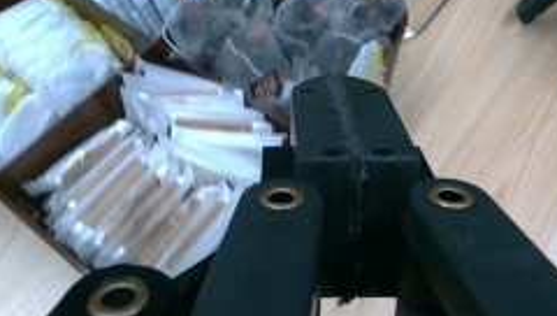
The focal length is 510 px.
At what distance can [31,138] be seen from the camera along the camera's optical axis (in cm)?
31.4

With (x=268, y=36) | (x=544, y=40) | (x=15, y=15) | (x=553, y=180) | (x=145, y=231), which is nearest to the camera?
(x=145, y=231)

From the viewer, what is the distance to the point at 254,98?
28.8cm

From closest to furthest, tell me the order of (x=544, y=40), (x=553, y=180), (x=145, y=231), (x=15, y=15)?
(x=145, y=231) < (x=553, y=180) < (x=15, y=15) < (x=544, y=40)

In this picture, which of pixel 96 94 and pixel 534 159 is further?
pixel 534 159

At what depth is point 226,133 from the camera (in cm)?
28.2

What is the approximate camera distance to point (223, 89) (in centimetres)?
29.4

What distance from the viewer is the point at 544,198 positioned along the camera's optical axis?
0.316 m

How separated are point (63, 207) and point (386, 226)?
21.6cm

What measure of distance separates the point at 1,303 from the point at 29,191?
0.071m

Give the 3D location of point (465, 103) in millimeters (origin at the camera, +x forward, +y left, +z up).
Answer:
(354, -134, 39)

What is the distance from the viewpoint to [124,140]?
11.23 inches

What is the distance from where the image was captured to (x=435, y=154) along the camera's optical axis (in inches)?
13.12

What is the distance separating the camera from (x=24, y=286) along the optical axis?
29.8 cm

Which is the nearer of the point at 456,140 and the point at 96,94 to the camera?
the point at 96,94

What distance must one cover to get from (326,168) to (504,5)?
1.252 feet

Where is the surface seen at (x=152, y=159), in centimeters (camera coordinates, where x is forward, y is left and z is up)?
(27.6, 6.8, 0.0)

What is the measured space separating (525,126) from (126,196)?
26.6 cm

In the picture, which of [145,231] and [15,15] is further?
[15,15]

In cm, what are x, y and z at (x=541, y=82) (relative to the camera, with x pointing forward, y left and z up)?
(36.2, -19.5, 5.6)

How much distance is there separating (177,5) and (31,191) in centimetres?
13.5

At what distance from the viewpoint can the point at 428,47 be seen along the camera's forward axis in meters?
0.380

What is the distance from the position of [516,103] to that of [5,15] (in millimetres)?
363
